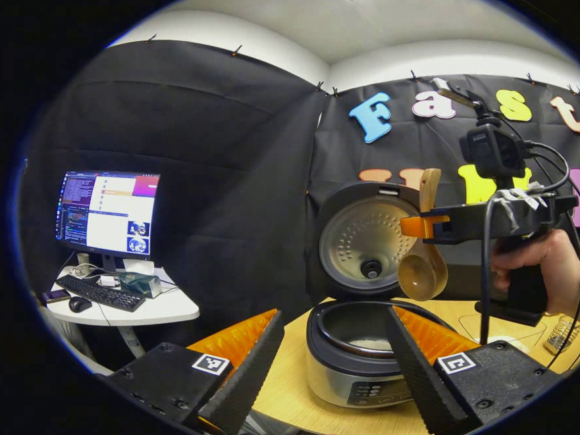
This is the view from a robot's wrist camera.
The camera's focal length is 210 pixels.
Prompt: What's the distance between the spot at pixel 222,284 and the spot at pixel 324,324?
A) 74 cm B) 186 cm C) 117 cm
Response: A

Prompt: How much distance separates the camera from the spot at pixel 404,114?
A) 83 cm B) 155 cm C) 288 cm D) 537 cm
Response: A

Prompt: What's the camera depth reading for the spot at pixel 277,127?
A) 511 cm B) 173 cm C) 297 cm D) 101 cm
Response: D

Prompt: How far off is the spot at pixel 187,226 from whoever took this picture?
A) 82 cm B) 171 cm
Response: A

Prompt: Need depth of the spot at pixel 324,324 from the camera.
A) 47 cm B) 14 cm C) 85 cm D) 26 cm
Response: D

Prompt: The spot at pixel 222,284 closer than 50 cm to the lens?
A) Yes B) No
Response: B

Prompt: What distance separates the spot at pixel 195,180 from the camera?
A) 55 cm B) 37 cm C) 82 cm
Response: C

